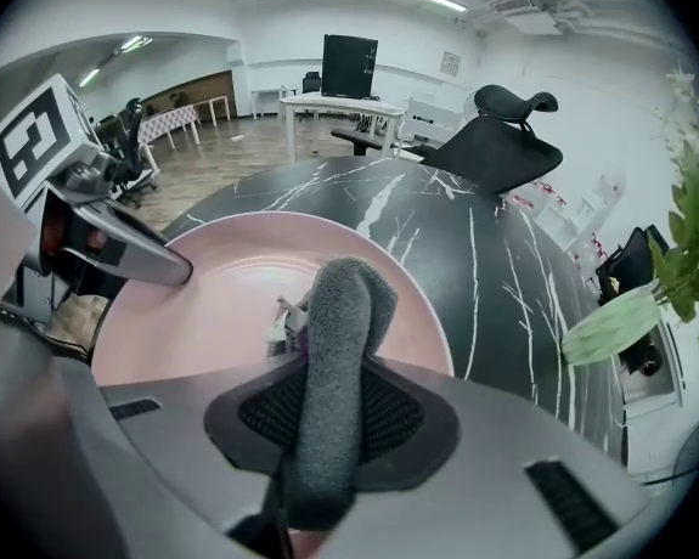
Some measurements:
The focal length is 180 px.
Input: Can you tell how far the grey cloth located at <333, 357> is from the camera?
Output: I'd estimate 93 millimeters.
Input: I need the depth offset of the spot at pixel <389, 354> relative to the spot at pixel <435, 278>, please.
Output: -57 millimeters.
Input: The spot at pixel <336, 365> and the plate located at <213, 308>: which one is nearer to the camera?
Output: The spot at pixel <336, 365> is closer to the camera.
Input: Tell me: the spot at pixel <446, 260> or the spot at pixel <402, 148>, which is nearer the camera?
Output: That would be the spot at pixel <446, 260>.
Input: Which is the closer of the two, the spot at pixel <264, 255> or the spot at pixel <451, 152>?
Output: The nearer one is the spot at pixel <264, 255>.
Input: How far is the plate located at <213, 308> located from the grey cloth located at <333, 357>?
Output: ~113 millimeters
